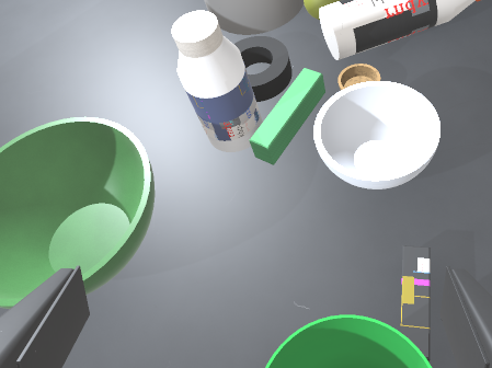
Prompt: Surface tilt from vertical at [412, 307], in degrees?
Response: 90

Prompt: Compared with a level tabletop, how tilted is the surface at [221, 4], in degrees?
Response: 90

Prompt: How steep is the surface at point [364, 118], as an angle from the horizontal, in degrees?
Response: 55

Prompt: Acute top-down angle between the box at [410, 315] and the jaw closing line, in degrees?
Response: 82

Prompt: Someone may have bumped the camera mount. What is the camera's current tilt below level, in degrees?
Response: 55

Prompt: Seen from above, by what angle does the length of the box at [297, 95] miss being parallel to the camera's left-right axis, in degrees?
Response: 55

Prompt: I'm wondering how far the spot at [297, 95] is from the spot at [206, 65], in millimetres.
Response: 85

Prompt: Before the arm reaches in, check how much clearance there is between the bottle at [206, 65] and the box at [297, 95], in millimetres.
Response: 8

